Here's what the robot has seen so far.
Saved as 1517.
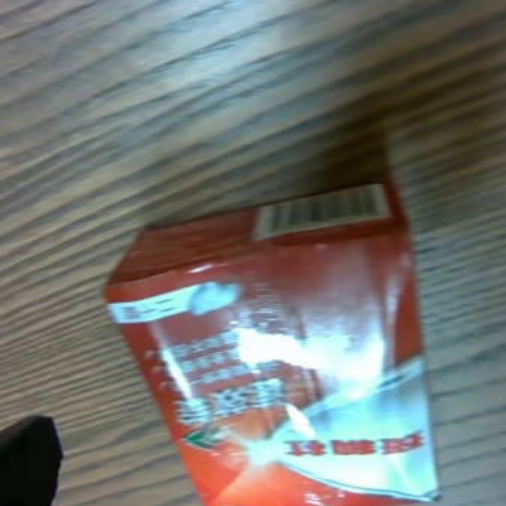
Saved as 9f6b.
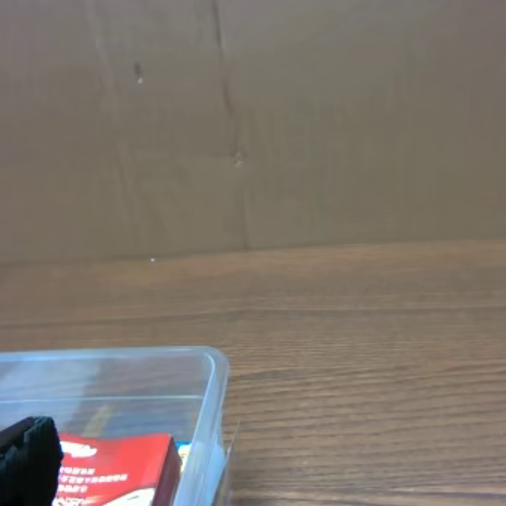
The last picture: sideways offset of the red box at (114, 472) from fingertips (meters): left by 0.086
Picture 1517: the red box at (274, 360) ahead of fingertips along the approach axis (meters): 0.026
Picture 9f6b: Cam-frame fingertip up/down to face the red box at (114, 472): down
